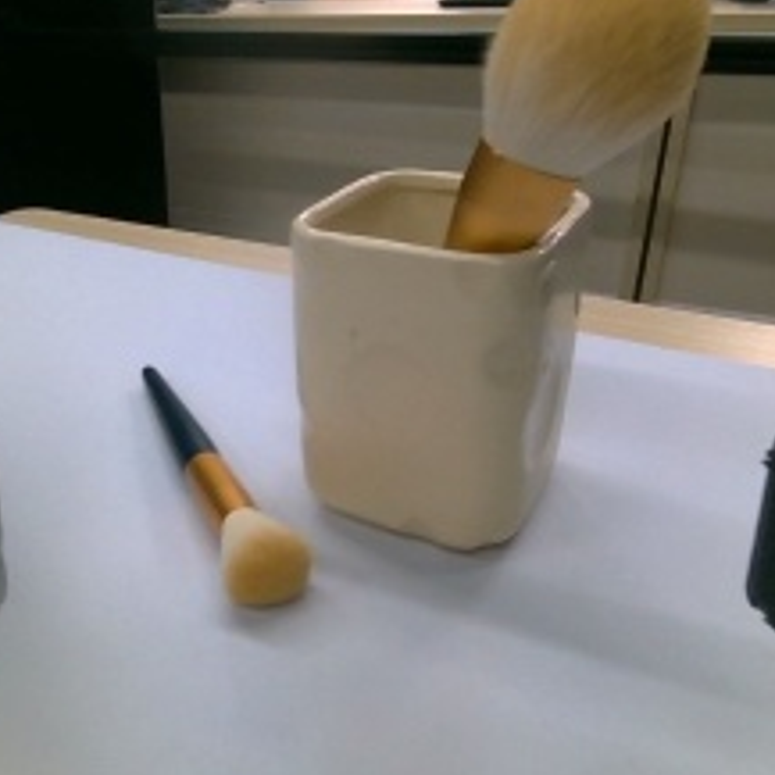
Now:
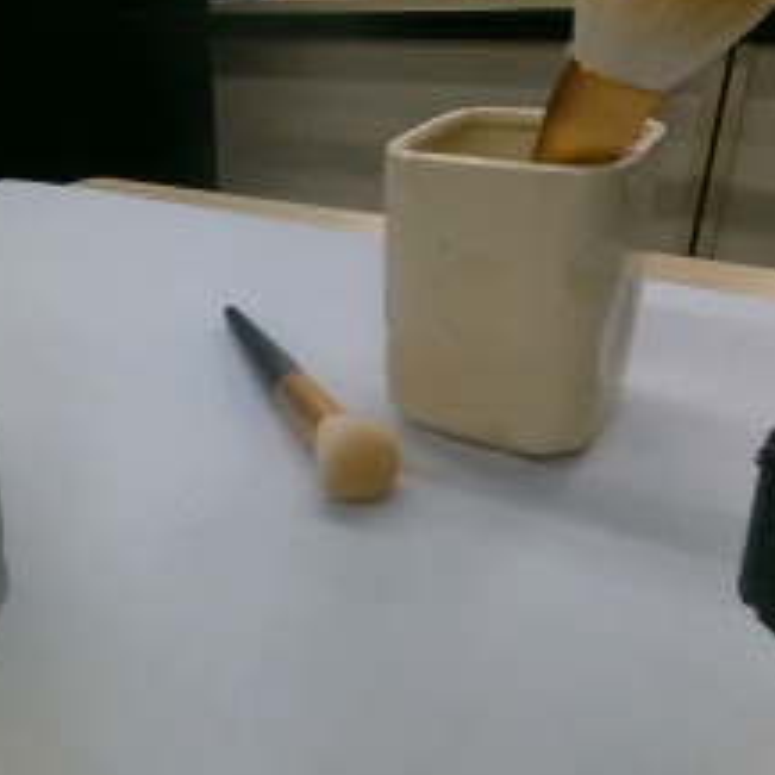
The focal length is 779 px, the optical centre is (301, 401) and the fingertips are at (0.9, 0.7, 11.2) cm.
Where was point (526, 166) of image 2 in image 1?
[437, 252]
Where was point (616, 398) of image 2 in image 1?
[545, 481]
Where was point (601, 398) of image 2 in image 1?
[528, 488]
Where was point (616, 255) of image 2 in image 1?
[536, 346]
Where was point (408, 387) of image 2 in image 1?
[324, 474]
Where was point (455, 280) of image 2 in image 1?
[367, 368]
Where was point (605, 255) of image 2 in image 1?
[524, 348]
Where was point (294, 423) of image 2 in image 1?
[203, 511]
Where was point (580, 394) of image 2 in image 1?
[504, 487]
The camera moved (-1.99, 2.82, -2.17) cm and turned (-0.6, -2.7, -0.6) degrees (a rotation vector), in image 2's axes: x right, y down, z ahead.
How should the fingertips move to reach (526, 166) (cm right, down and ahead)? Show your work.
Match in image 1: (437, 252)
Lens distortion: small
With the camera's turn undone = (437, 252) rotated by (0.6, 2.7, 0.6) degrees = (477, 244)
Shift in y = 244 - 166 = 78 px
Pixels from centre = 244 - 401 = -157 px
Depth = (focal length · move down - pixels from centre · move ahead) / shift = (779 · 2.82 - (-157) · (-2.17)) / 78 = (2196.78 - 340.69) / 78 = 1856.09 / 78 = 23.8 cm
Right of the camera = (x - centre x) · depth / focal length = (526 - 301) · 23.8 / 779 = 6.9 cm
Down from the camera = (y - centre y) · depth / focal length = (166 - 401) · 23.8 / 779 = -7.2 cm
From the fingertips = (right, down, depth) - fingertips = (6.9, -7.2, 23.8) - (0.9, 0.7, 11.2) = (6.0, -7.9, 12.6) cm
If I closed now, would that point be between the fingertips? no
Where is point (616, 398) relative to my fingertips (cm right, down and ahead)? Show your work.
Match in image 1: (545, 481)
Lens distortion: small
With the camera's turn undone = (545, 481) rotated by (0.6, 2.7, 0.6) degrees = (585, 477)
Shift in y = 477 - 398 = 79 px
Pixels from centre = 477 - 401 = 76 px
Depth = (focal length · move down - pixels from centre · move ahead) / shift = (779 · 2.82 - 76 · (-2.17)) / 79 = (2196.78 - (-164.92)) / 79 = 2361.7 / 79 = 29.9 cm
Right of the camera = (x - centre x) · depth / focal length = (616 - 301) · 29.9 / 779 = 12.1 cm
Down from the camera = (y - centre y) · depth / focal length = (398 - 401) · 29.9 / 779 = -0.1 cm
From the fingertips = (right, down, depth) - fingertips = (12.1, -0.1, 29.9) - (0.9, 0.7, 11.2) = (11.2, -0.8, 18.7) cm
If I closed now, would that point be between the fingertips? no
